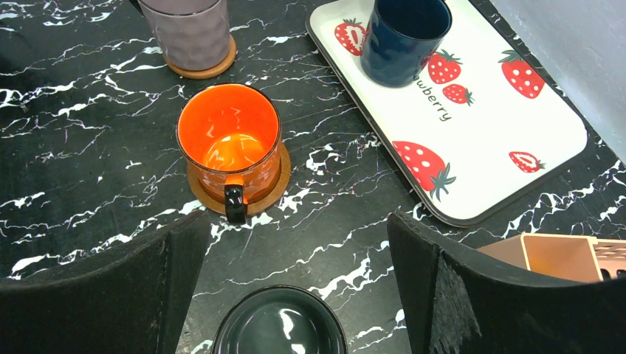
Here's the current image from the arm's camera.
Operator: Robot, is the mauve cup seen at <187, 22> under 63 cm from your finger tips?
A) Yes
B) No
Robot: A) Yes
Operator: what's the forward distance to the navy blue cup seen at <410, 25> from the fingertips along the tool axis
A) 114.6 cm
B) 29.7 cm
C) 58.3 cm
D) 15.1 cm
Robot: B) 29.7 cm
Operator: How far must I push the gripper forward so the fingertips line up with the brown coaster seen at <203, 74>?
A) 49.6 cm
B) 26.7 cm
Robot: B) 26.7 cm
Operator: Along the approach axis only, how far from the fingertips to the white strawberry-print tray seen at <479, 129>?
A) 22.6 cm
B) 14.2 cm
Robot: A) 22.6 cm
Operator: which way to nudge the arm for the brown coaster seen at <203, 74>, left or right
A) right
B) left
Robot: B) left
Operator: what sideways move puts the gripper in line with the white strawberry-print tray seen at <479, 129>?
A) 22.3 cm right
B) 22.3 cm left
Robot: A) 22.3 cm right
